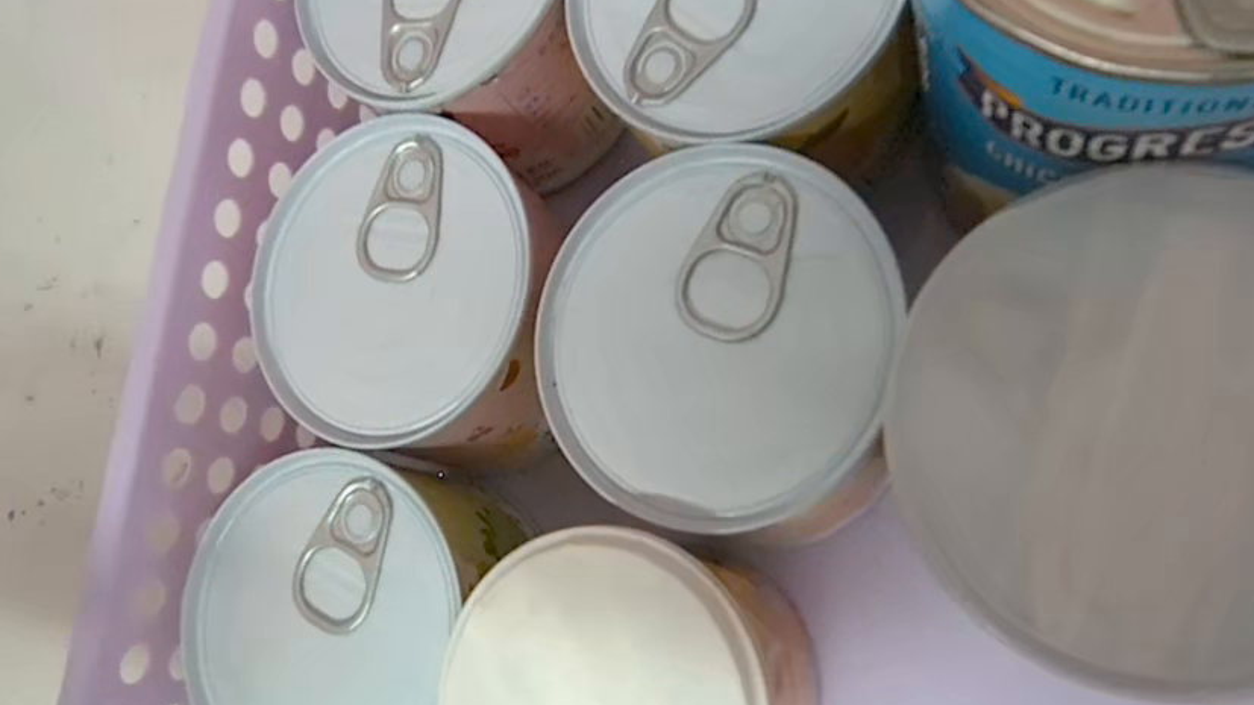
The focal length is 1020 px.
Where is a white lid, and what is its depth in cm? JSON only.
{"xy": [1183, 399], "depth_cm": 15.4}
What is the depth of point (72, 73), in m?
0.390
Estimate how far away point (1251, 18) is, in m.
0.139
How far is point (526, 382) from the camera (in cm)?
24.2
